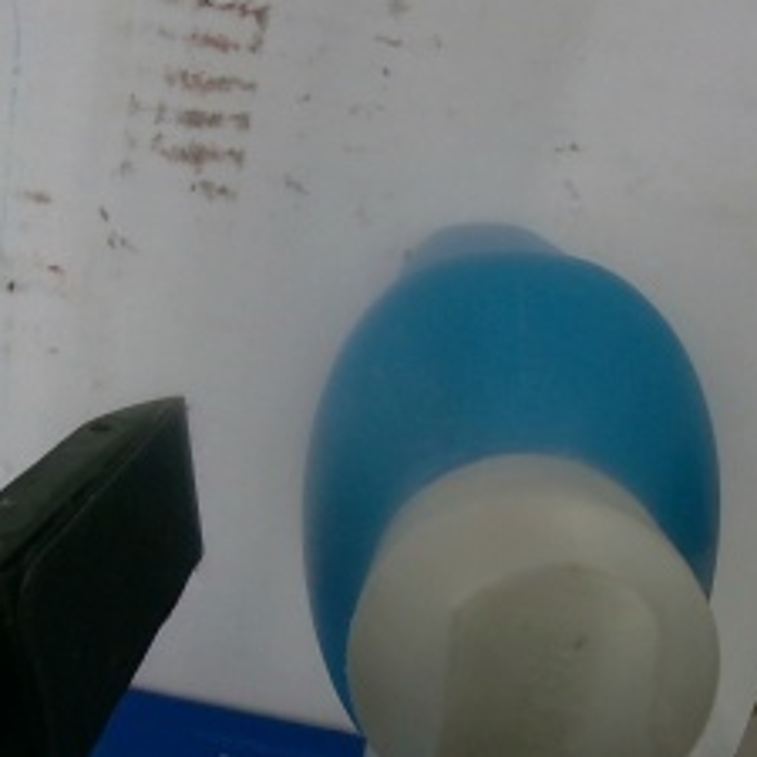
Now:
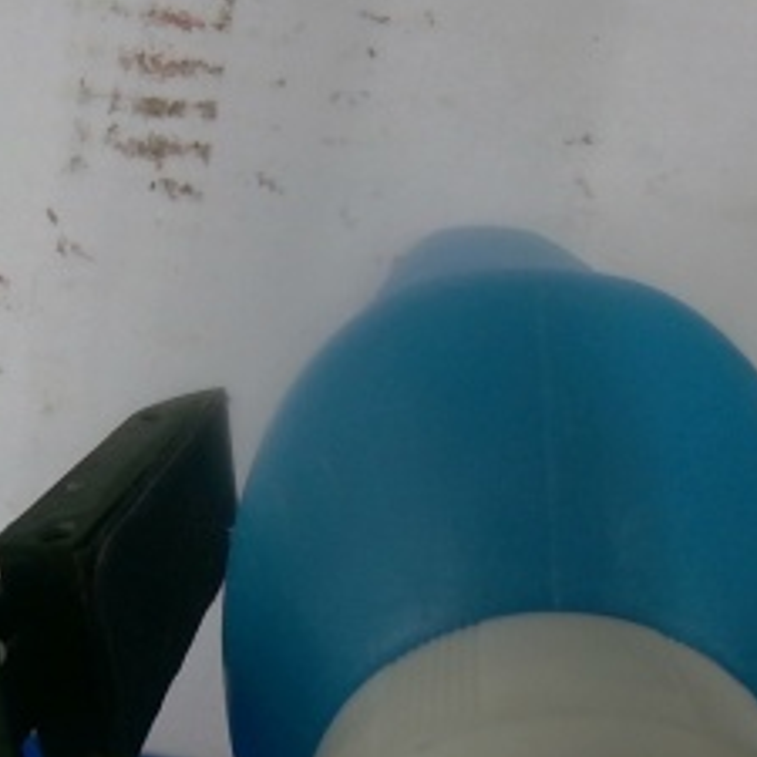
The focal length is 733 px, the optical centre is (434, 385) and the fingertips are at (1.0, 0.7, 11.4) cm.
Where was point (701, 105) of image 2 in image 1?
[674, 118]
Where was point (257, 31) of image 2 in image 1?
[285, 53]
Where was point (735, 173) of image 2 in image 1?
[703, 177]
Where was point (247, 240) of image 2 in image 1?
[275, 236]
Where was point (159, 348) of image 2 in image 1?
[197, 332]
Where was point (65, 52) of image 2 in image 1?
[118, 70]
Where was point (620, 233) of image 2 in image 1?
[603, 231]
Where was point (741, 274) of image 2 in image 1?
[709, 267]
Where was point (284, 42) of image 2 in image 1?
[309, 61]
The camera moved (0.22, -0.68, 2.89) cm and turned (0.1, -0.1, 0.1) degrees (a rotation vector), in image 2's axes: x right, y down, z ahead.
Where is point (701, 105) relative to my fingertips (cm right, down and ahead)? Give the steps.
Same point in image 1: (674, 118)
Lens distortion: small
Corrected for the turn = (674, 118) rotated by (-0.1, 0.1, -0.1) degrees = (675, 119)
Parallax in x = 675 - 701 = -26 px
Pixels from centre = 675 - 434 = 241 px
Depth = (focal length · move right - pixels from centre · move ahead) / parallax = (733 · 0.22 - 241 · 2.89) / (-26) = (161.26 - 696.49) / (-26) = -535.23 / (-26) = 20.6 cm
Right of the camera = (x - centre x) · depth / focal length = (701 - 434) · 20.6 / 733 = 7.5 cm
Down from the camera = (y - centre y) · depth / focal length = (105 - 385) · 20.6 / 733 = -7.9 cm
From the fingertips = (right, down, depth) - fingertips = (7.5, -7.9, 20.6) - (1.0, 0.7, 11.4) = (6.5, -8.6, 9.2) cm
Between the fingers? no
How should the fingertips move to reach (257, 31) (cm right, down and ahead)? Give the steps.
Same point in image 1: (285, 53)
Lens distortion: small
Corrected for the turn = (285, 53) rotated by (-0.1, 0.1, -0.1) degrees = (286, 55)
Parallax in x = 286 - 257 = 29 px
Pixels from centre = 286 - 434 = -148 px
Depth = (focal length · move right - pixels from centre · move ahead) / parallax = (733 · 0.22 - (-148) · 2.89) / 29 = (161.26 - (-427.72)) / 29 = 588.98 / 29 = 20.3 cm
Right of the camera = (x - centre x) · depth / focal length = (257 - 434) · 20.3 / 733 = -4.9 cm
Down from the camera = (y - centre y) · depth / focal length = (31 - 385) · 20.3 / 733 = -9.8 cm
From the fingertips = (right, down, depth) - fingertips = (-4.9, -9.8, 20.3) - (1.0, 0.7, 11.4) = (-5.9, -10.5, 8.9) cm
Between the fingers? no
